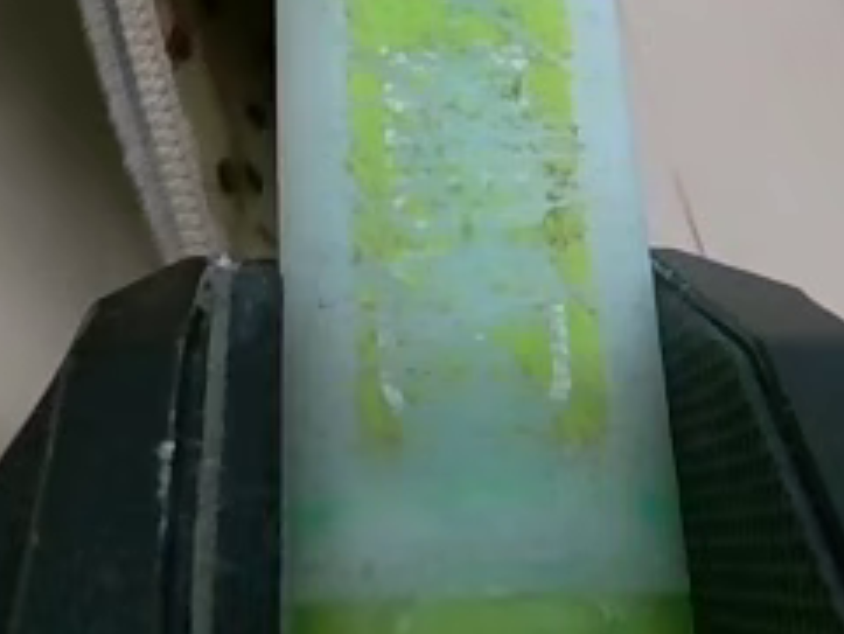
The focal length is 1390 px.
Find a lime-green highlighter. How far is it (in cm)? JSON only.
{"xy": [432, 19], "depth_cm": 9.6}
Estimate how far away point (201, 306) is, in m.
0.085
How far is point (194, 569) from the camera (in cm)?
6.5
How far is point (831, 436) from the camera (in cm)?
7.0
